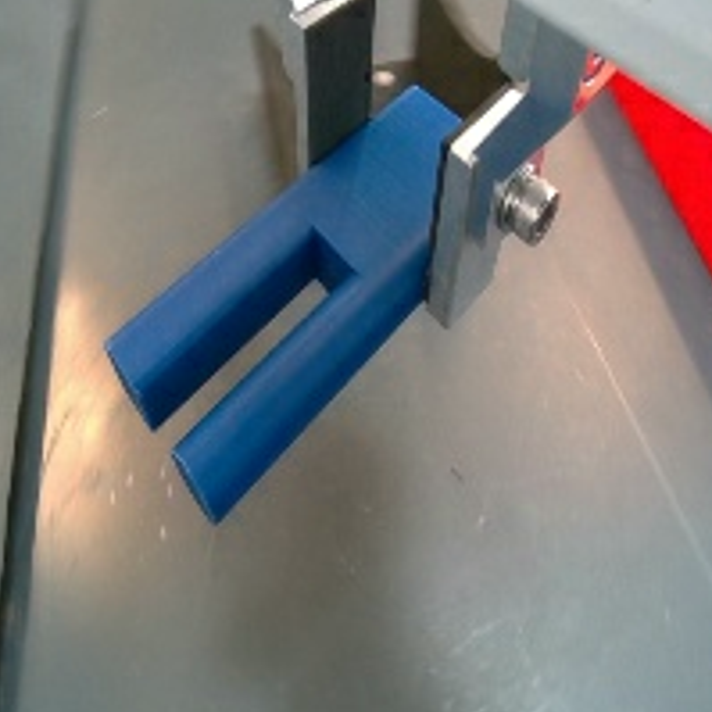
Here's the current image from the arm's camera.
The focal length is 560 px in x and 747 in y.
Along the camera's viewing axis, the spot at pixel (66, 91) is 14 inches out.
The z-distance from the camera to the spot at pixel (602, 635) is 8 inches.
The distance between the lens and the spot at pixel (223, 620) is 8 inches.
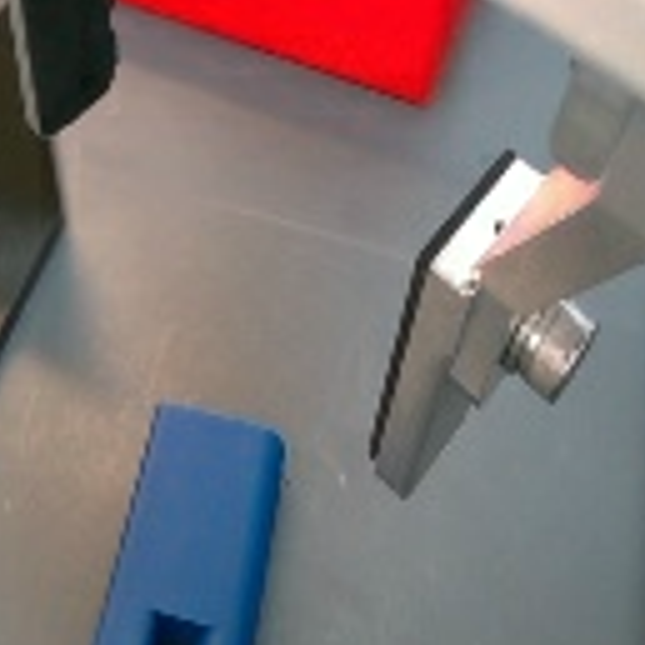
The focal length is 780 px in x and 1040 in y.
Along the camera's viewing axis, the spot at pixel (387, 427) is 5 inches out.
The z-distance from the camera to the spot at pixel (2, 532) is 9 inches.
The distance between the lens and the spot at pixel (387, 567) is 9 inches.
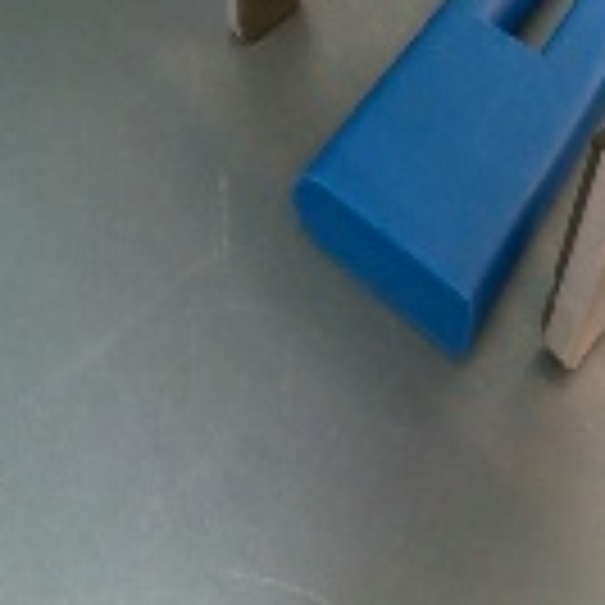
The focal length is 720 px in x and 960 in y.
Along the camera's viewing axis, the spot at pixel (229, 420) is 5 inches out.
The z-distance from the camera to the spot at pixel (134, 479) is 5 inches.
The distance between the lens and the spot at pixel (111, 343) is 5 inches.
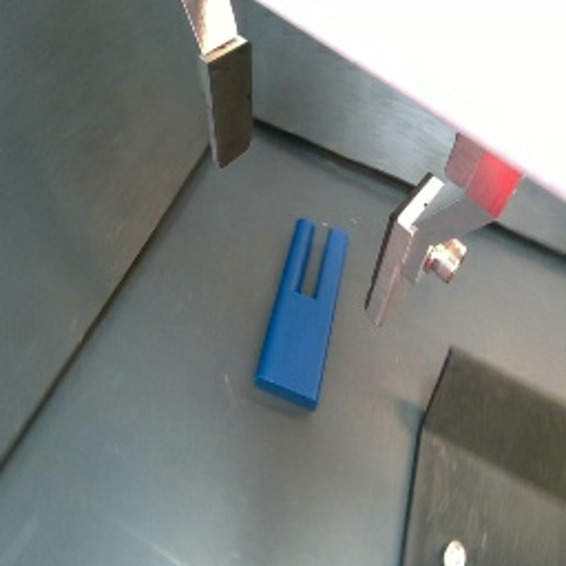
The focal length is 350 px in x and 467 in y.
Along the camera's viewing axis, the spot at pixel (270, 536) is 7 inches out.
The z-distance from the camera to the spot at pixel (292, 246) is 10 inches.
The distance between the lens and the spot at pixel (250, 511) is 7 inches.
